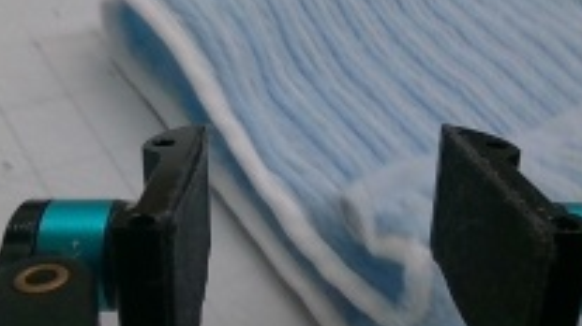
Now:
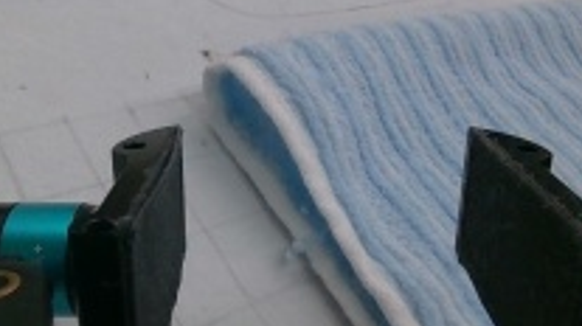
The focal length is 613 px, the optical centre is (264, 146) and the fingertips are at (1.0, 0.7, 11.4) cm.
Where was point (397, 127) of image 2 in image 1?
[303, 51]
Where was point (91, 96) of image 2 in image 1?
out of view
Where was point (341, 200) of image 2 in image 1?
[238, 116]
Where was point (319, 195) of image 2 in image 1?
[213, 109]
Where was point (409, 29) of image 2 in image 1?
out of view
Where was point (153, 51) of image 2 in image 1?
out of view
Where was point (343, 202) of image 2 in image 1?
[240, 117]
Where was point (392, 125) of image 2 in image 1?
[297, 49]
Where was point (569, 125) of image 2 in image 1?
[482, 49]
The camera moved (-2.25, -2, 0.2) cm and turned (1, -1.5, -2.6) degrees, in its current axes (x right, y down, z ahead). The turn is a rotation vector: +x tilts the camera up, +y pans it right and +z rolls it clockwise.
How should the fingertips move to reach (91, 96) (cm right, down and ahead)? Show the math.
Same point in image 1: out of view, so can't triangulate
Depth by eye ≈ 18.5 cm
Right of the camera = (x − centre x) × depth ÷ focal length = (91 − 264) × 18.5 ÷ 613 = -5.2 cm
Down from the camera = (y − centre y) × depth ÷ focal length = (96 − 146) × 18.5 ÷ 613 = -1.5 cm
Offset = (right, down, depth) − fingertips = (-5.2, -1.5, 18.5) − (1.0, 0.7, 11.4) = (-6.2, -2.2, 7.1) cm
Would closing now pinch that exact spot? no
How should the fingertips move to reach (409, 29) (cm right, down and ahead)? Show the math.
Same point in image 1: out of view, so can't triangulate
Depth by eye ≈ 23.6 cm
Right of the camera = (x − centre x) × depth ÷ focal length = (409 − 264) × 23.6 ÷ 613 = 5.6 cm
Down from the camera = (y − centre y) × depth ÷ focal length = (29 − 146) × 23.6 ÷ 613 = -4.5 cm
Offset = (right, down, depth) − fingertips = (5.6, -4.5, 23.6) − (1.0, 0.7, 11.4) = (4.6, -5.2, 12.2) cm
Would closing now pinch that exact spot? no
